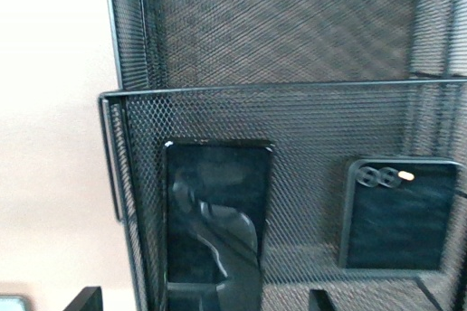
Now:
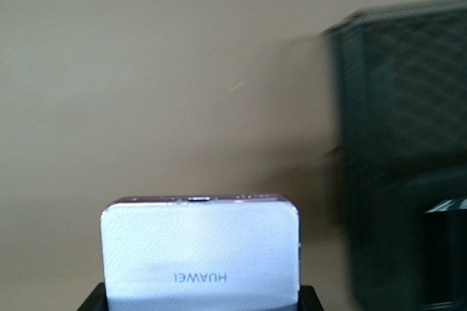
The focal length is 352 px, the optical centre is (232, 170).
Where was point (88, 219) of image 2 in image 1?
out of view
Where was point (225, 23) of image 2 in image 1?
out of view
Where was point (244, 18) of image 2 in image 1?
out of view
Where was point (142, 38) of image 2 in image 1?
out of view
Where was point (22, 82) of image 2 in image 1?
out of view
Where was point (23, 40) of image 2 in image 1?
out of view
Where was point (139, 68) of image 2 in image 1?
out of view
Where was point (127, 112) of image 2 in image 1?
out of view
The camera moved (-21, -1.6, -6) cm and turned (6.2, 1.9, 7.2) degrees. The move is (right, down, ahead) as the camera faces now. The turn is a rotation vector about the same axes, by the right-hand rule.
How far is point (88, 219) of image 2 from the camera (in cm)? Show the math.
Same point in image 1: out of view, so can't triangulate
Estimated depth ≈ 40.6 cm
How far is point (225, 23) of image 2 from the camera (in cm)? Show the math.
Same point in image 1: out of view, so can't triangulate
Estimated depth ≈ 37.5 cm
